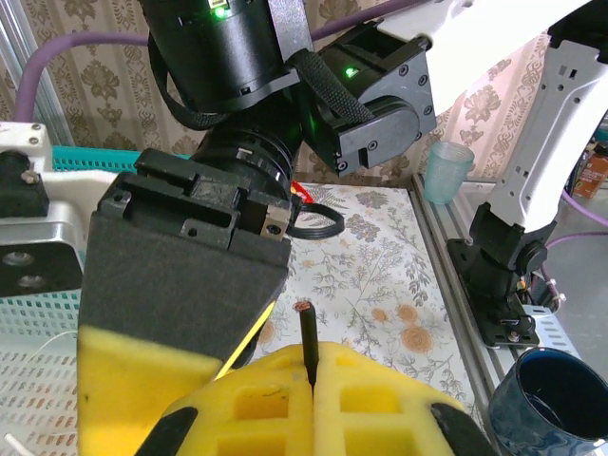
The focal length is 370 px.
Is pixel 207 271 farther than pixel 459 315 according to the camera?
No

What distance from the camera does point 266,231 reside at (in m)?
0.136

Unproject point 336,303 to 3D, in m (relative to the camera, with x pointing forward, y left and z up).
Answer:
(0.510, -0.041, -0.103)

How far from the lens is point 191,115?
0.183m

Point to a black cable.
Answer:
[309,336]

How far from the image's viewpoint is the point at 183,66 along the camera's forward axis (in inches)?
6.46

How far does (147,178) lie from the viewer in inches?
4.86

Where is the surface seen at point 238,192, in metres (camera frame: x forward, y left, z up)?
(0.135, 0.025, 0.013)

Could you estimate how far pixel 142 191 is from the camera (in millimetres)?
120

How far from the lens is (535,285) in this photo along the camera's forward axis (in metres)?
0.559

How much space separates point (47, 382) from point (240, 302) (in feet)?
1.360

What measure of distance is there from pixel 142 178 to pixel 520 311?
0.527 metres

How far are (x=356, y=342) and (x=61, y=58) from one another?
0.688m

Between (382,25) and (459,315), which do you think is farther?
(459,315)

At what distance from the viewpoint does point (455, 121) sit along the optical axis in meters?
0.707

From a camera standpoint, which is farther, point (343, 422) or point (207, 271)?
point (207, 271)

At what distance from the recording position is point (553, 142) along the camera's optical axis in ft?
1.163

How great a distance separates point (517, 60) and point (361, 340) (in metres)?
0.550
